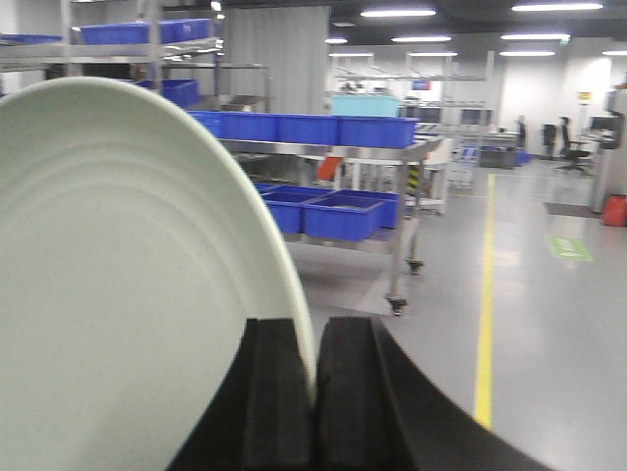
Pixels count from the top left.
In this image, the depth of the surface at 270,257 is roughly 14.0 cm.
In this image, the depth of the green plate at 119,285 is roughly 17.8 cm.
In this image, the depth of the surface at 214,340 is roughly 15.7 cm.
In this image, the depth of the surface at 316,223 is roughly 250.4 cm.
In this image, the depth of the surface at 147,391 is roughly 16.5 cm.
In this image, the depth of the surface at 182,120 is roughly 15.4 cm.
